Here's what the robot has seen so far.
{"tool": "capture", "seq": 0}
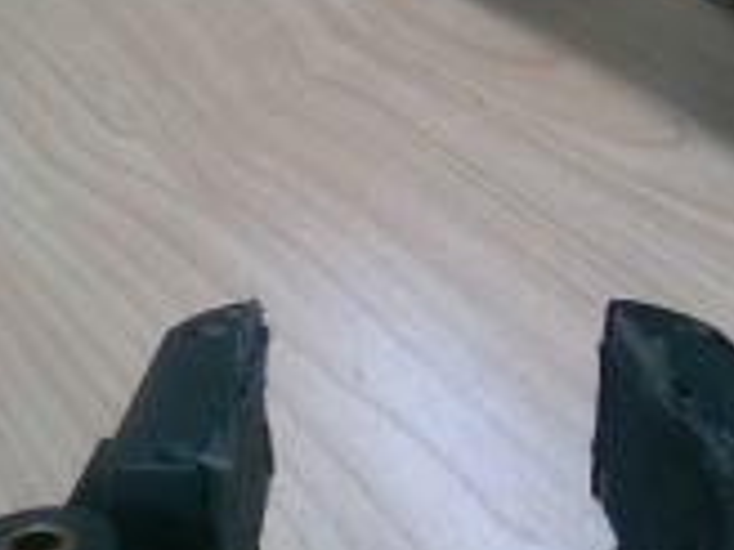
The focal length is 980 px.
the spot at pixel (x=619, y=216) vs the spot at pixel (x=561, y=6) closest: the spot at pixel (x=619, y=216)
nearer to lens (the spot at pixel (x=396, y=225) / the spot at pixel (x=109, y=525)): the spot at pixel (x=109, y=525)
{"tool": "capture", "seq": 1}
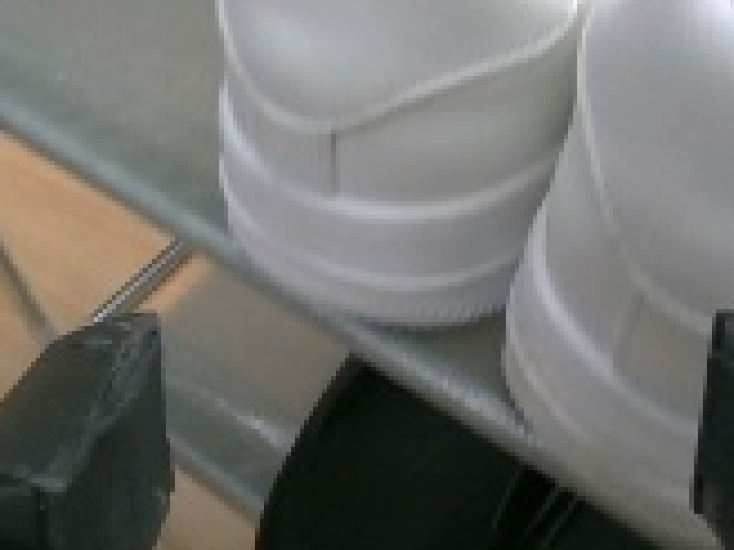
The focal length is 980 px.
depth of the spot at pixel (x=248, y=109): 7.5 inches
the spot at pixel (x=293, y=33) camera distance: 6.6 inches
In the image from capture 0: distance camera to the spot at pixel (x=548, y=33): 10.3 inches
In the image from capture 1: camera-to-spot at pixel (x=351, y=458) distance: 14.8 inches
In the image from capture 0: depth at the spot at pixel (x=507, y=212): 8.9 inches
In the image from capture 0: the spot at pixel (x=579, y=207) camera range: 8.8 inches
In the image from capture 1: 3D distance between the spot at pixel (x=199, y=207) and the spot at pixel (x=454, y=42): 3.7 inches
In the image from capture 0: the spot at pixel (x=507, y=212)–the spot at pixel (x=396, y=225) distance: 1.0 inches
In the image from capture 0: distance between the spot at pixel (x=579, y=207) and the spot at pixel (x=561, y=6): 2.9 inches
